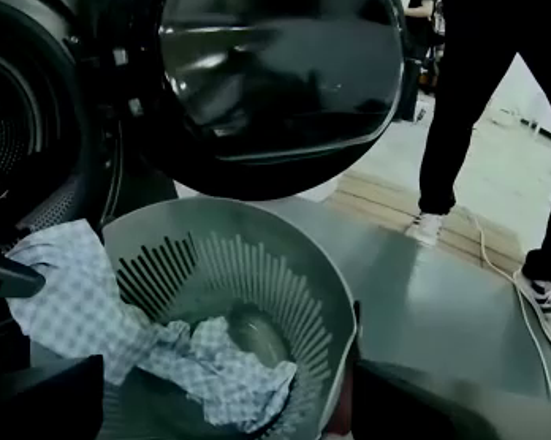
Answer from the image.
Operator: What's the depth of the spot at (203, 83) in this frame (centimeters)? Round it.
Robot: It's roughly 25 cm from the lens.
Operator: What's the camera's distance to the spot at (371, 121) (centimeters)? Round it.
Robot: It's roughly 35 cm from the lens.
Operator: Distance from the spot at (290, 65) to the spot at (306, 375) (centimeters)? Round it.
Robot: About 41 cm.
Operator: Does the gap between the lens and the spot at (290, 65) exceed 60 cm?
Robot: no
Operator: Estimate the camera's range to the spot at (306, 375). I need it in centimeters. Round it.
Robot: It's 29 cm away.
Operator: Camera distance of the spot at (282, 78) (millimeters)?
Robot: 287 mm.
